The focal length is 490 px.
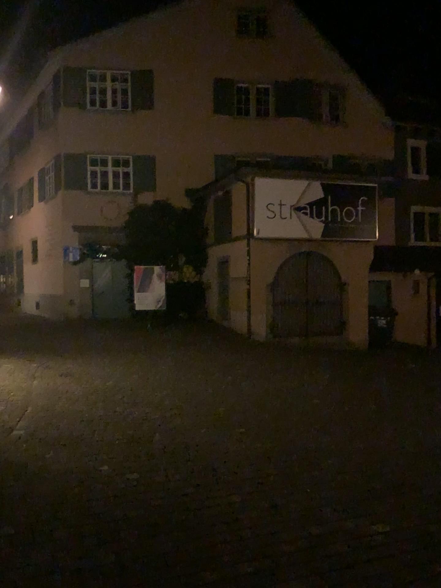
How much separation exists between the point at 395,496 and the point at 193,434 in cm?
192

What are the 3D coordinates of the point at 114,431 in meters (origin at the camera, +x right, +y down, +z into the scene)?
(-0.98, 1.35, 4.58)

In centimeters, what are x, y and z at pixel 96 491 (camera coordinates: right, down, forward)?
(-84, 139, 334)

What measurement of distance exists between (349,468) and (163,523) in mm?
1738

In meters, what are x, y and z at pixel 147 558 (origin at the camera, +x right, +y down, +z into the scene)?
(-0.38, 1.42, 2.57)

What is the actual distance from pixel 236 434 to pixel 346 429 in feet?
3.79

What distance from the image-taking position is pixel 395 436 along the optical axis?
15.8 feet

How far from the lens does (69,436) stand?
4.38 m

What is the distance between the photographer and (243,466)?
12.9 feet

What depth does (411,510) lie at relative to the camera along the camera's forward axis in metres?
3.31

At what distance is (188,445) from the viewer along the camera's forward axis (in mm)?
4352

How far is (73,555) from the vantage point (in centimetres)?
256

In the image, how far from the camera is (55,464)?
377 centimetres

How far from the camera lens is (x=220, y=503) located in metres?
3.27

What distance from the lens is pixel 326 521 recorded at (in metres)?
3.08
